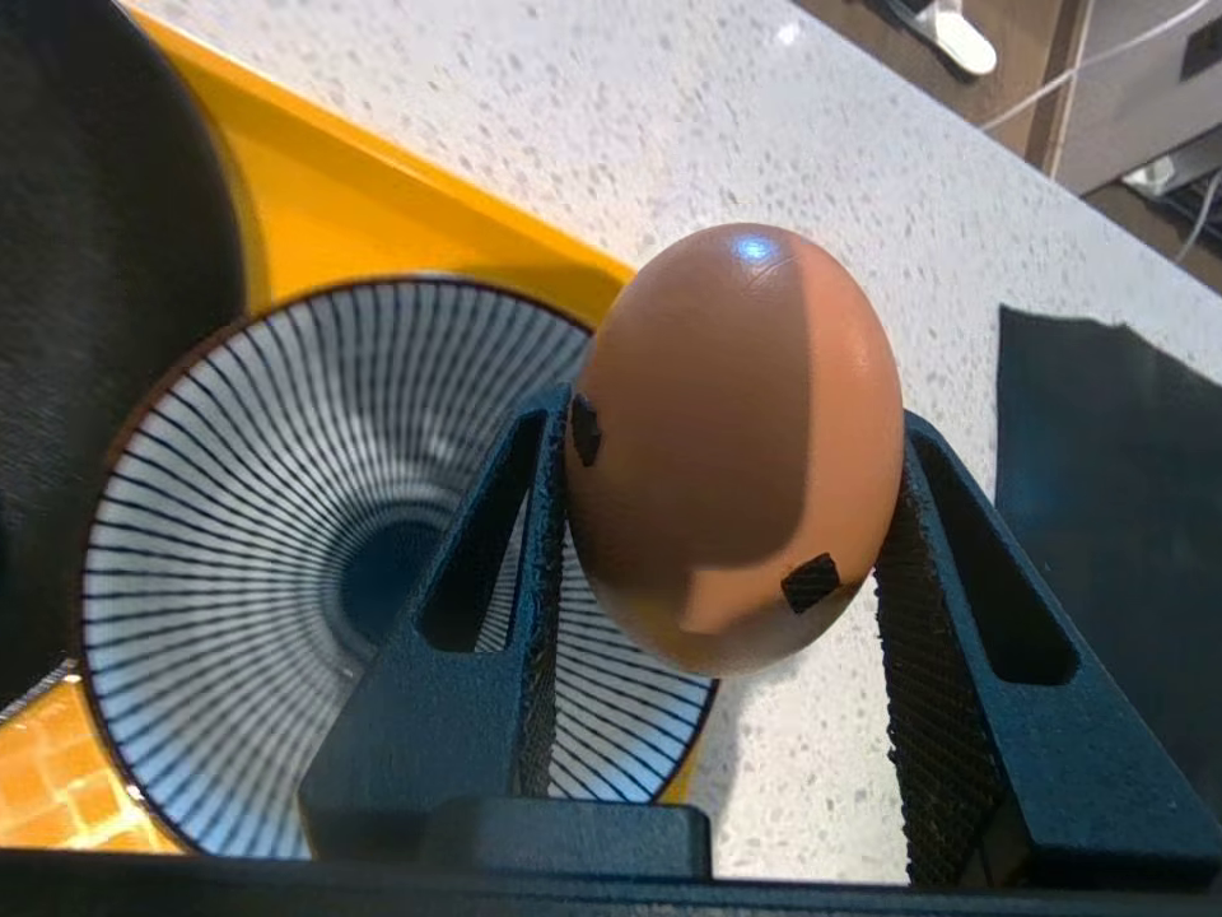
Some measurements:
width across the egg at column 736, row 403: 40 mm
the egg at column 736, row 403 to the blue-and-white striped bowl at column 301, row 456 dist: 117 mm
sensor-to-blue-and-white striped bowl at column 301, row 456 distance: 173 mm
